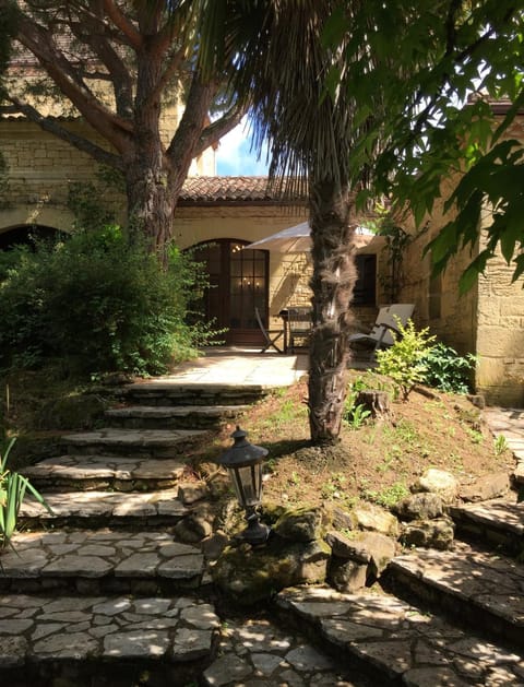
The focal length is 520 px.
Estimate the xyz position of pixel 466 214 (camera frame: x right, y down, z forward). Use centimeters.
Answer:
(45, -28, 114)

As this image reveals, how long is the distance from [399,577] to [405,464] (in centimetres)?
114

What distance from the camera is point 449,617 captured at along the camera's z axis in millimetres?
3029

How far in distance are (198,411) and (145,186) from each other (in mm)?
4937

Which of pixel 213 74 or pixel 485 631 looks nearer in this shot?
pixel 485 631

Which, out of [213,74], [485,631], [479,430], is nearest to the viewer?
[485,631]

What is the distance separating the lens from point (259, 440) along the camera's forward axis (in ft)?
15.6

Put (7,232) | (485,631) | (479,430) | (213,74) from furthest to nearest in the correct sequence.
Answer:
(7,232) > (479,430) > (213,74) > (485,631)

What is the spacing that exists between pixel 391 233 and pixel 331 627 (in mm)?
8759

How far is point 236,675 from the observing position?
2.68m

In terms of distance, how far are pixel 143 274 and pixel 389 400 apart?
12.6 ft

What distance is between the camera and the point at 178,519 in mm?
4113

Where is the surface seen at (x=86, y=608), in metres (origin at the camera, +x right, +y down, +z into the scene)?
(-1.10, 1.67, 3.25)

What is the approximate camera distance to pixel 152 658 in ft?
8.97

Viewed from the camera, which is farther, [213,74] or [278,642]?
[213,74]

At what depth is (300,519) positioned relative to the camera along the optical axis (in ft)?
11.4

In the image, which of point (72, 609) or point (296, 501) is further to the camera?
point (296, 501)

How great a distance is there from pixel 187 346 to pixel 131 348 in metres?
1.00

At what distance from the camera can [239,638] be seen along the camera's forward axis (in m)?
3.02

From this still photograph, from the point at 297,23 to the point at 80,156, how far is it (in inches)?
407

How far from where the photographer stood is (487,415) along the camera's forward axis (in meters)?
6.09

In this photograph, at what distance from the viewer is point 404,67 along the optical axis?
1.81 m

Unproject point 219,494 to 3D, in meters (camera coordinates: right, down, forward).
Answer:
(-0.34, 1.23, 4.21)
